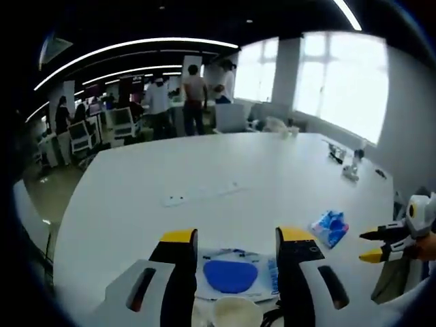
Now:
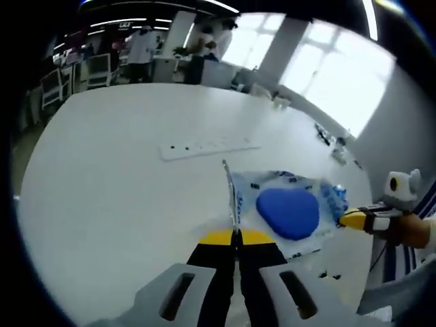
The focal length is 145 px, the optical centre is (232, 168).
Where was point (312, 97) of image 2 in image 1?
[326, 115]
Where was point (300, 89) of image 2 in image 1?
[313, 110]
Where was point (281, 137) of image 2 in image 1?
[277, 172]
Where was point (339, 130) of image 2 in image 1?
[357, 141]
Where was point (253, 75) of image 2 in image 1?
[265, 108]
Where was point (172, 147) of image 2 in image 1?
[171, 197]
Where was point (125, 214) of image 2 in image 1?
[136, 239]
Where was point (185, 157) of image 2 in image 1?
[183, 202]
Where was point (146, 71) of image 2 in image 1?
[167, 119]
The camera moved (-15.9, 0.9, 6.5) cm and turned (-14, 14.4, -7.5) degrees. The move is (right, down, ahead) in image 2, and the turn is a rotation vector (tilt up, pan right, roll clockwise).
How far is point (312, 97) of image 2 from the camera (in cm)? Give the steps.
Match in image 1: (326, 115)
Lens distortion: too large to triangulate
Depth ~ 197.2 cm
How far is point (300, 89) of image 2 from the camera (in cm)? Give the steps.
Match in image 1: (313, 110)
Lens distortion: too large to triangulate
Depth ~ 209.5 cm
